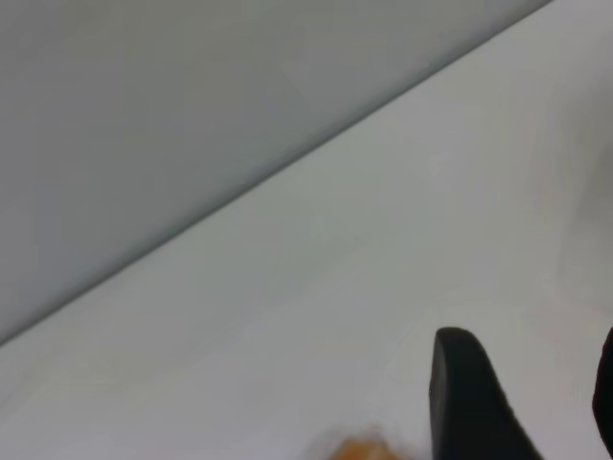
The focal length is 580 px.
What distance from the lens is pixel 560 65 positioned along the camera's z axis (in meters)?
0.52

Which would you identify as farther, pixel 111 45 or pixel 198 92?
pixel 198 92

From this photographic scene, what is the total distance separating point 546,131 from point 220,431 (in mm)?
356

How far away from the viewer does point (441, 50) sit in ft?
1.78

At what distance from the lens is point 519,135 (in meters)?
0.50

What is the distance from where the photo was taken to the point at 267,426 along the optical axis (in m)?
0.44

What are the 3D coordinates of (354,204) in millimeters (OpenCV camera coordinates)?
(36, -28, 502)

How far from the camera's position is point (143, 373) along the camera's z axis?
18.80 inches

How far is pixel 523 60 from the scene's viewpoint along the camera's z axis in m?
0.53

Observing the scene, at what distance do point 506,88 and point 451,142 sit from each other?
0.07 meters

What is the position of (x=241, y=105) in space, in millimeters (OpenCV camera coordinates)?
(-57, -105, 469)

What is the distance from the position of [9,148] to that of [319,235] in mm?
238

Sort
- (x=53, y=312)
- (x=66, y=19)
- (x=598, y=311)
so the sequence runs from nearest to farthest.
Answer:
(x=66, y=19) < (x=598, y=311) < (x=53, y=312)

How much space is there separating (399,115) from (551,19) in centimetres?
16.6

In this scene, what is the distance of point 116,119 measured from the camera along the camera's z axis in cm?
41.9

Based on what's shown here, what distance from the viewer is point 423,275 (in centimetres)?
46.1

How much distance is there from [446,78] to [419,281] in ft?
0.66

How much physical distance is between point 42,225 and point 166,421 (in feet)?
0.59

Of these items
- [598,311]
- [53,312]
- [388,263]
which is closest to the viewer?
[598,311]

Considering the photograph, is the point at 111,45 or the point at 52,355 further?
the point at 52,355

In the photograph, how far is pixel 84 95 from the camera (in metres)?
0.39

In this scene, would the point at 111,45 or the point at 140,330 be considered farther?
the point at 140,330

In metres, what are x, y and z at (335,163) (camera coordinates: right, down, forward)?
(0.021, -0.066, 0.525)
